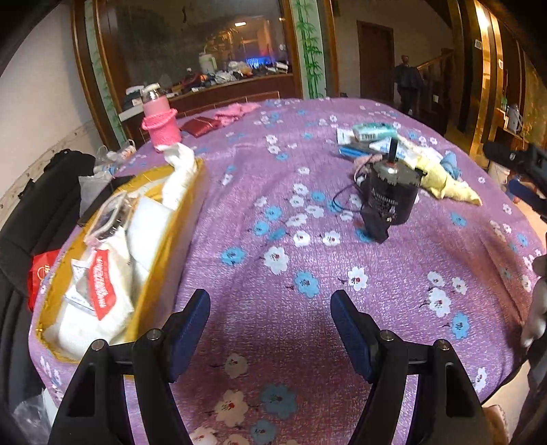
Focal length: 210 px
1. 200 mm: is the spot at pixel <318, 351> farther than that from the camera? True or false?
False.
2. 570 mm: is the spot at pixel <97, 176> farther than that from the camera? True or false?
True.
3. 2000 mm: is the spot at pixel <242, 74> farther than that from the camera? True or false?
False.
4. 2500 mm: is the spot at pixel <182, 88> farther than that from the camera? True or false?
False.
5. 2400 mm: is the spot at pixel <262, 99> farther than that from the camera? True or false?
False.
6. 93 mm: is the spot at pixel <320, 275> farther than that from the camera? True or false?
True.
